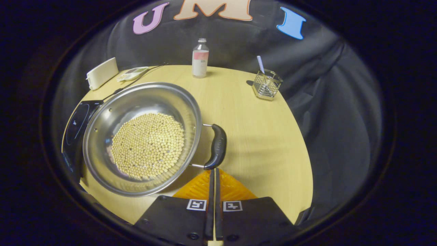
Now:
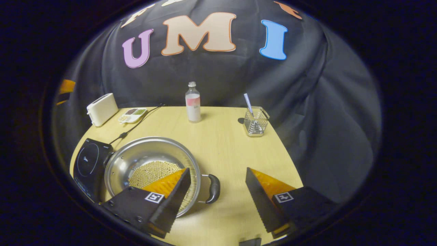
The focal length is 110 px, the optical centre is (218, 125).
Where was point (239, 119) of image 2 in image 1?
[247, 81]
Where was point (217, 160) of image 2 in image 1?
[221, 115]
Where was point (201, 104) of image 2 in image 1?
[209, 63]
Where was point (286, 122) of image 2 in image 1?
[294, 98]
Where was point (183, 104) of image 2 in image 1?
[189, 62]
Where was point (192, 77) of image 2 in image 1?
[203, 37]
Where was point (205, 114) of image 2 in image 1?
[211, 72]
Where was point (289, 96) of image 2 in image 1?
[301, 73]
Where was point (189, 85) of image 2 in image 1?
[199, 40]
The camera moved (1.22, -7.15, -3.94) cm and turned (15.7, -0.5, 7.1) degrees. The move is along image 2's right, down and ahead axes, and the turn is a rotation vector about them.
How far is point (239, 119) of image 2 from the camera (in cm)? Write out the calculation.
Match in image 1: (247, 81)
Lens distortion: too large to triangulate
Depth by eye ~ 52.2 cm
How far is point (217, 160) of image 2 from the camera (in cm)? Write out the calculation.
Match in image 1: (221, 115)
Lens distortion: too large to triangulate
Depth by eye ~ 32.3 cm
